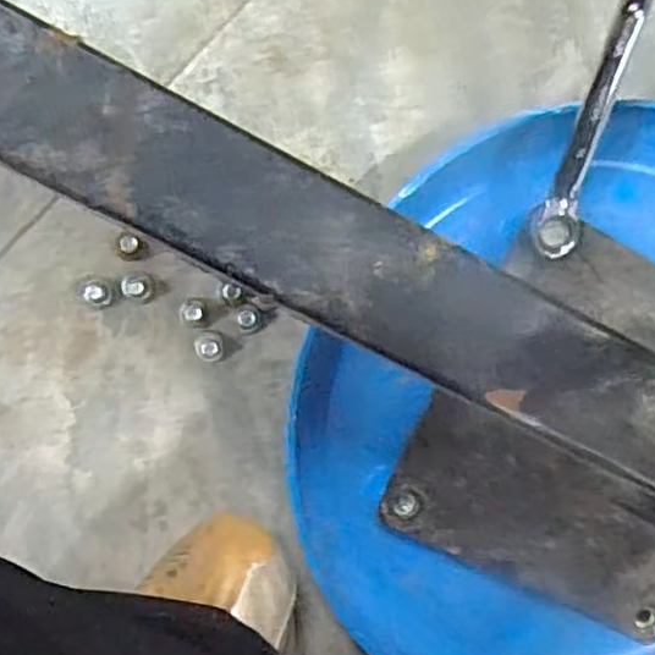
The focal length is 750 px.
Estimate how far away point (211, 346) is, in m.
0.345
